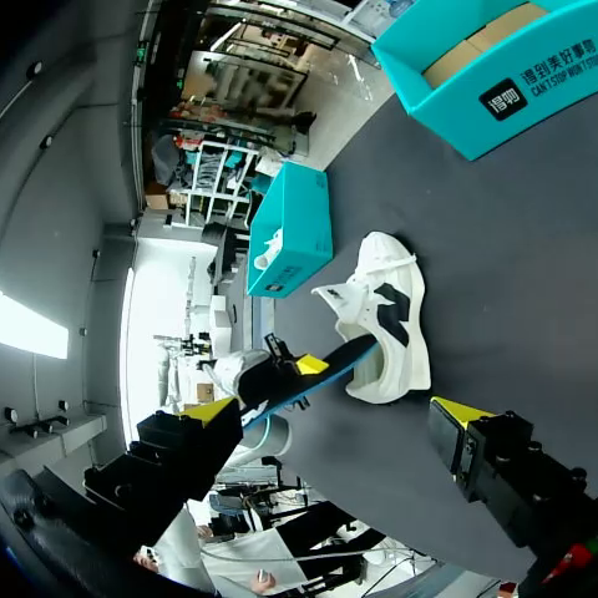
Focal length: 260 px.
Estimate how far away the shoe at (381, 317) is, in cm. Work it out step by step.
True span ≈ 13.6 cm
Opposite edges: (339, 332), (421, 303)
Apparent span = √((421 - 339)² + (332 - 303)²) = 87 px
Distance = focal length × true span / apparent span = 260 × 13.6 / 87 = 40.6 cm
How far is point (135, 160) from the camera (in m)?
2.847
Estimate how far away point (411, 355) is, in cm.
37.2
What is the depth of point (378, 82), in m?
1.819
